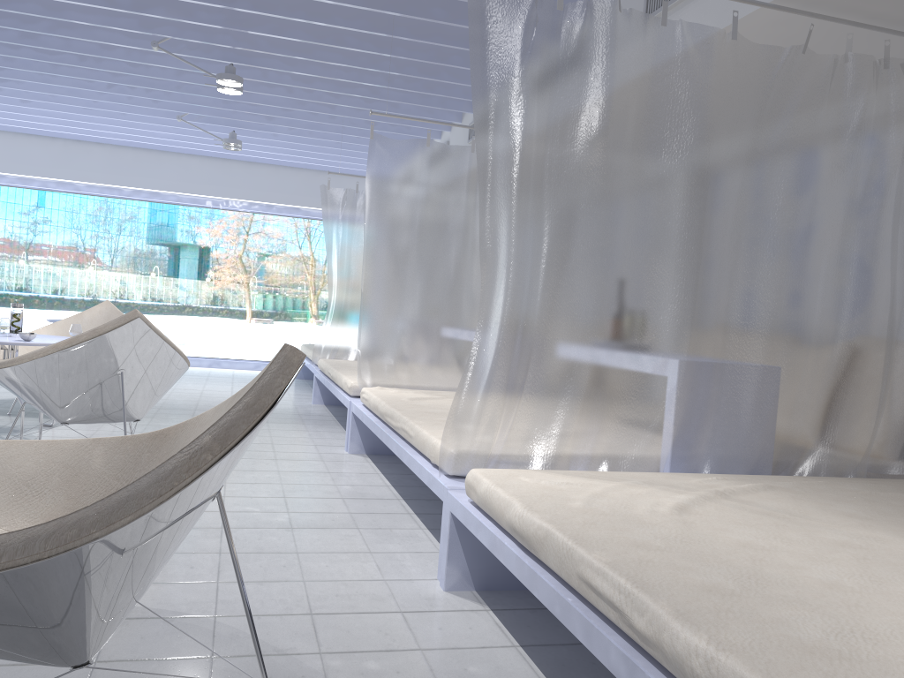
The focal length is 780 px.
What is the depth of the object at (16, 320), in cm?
429.9
